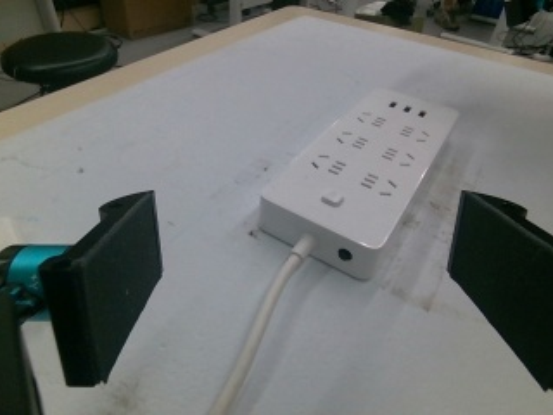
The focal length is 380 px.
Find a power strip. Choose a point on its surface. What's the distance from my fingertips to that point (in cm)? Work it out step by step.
Where the fingertips would meet: pixel (303, 232), depth ≈ 11.4 cm
Power strip: pixel (339, 197), depth ≈ 24.4 cm
Forward = object depth - fingertip depth = 24.4 - 11.4 = 13.0 cm
Right of the fingertips ≈ 3.5 cm
Down from the fingertips ≈ -1.4 cm
Total distance = √(forward² + right² + down²) = √(13.0² + 3.5² + (-1.4)²) = 13.5 cm
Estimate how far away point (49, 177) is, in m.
0.29
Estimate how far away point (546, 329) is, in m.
0.07
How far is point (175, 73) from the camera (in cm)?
45.0
